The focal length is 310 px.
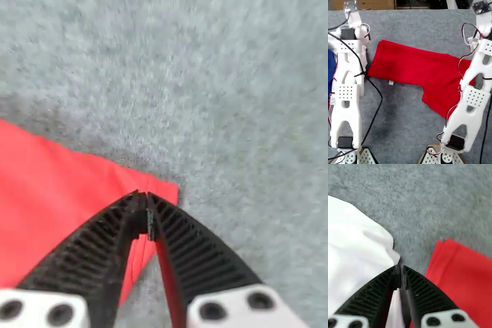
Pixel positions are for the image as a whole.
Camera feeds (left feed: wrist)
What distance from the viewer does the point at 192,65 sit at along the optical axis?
23.2 centimetres

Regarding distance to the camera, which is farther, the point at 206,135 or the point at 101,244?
the point at 206,135

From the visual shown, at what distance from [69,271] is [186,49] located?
18.8cm

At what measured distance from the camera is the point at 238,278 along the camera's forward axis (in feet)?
0.283

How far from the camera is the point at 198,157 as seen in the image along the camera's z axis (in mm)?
237

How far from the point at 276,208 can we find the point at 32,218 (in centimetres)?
18.6

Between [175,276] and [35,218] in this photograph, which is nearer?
[175,276]

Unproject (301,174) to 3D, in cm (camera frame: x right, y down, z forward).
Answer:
(11.4, 0.9, 25.8)

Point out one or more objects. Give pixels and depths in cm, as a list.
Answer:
- red shirt [19,178]: 20.3 cm

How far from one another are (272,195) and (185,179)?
0.249ft

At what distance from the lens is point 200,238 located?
4.01 inches

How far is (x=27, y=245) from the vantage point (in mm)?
207

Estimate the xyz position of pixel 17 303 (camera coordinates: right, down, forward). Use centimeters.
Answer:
(-3.5, 3.3, 7.4)

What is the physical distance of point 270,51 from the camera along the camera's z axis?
0.244 m

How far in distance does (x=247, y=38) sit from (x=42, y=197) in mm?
190

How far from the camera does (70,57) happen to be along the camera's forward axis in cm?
21.4

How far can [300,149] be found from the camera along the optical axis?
256 mm

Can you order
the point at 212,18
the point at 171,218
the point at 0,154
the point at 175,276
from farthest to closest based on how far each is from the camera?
1. the point at 212,18
2. the point at 0,154
3. the point at 171,218
4. the point at 175,276
